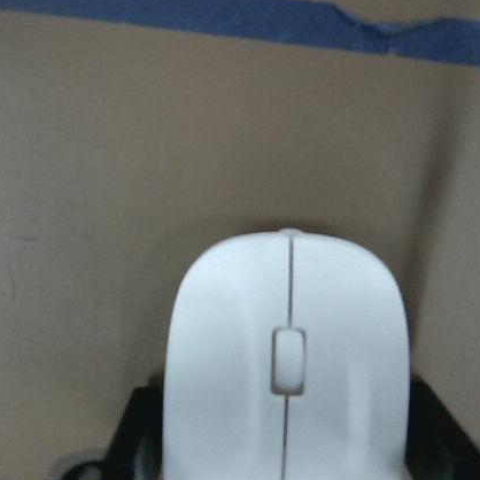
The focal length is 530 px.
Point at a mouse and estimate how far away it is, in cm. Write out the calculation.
Pixel: (287, 370)
Edges: (167, 360), (408, 360)
Apparent size = 408 - 167 = 241 px
True size ~ 5.8 cm
Depth = focal length * true size / apparent size = 530 * 5.8 / 241 = 12.8 cm
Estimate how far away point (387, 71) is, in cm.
12.6
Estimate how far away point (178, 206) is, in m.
0.136
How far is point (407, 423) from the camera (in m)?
0.128
